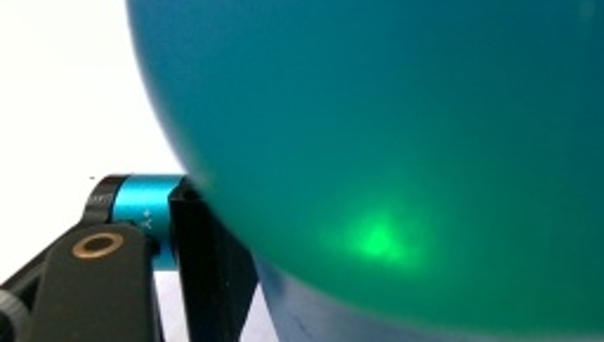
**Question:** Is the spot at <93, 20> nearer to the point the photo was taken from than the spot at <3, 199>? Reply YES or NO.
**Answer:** NO

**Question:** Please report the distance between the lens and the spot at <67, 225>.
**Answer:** 7.9 inches

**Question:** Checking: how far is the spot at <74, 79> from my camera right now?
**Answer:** 9.3 inches

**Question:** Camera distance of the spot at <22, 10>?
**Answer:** 10.3 inches

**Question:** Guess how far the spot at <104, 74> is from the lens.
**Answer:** 9.4 inches

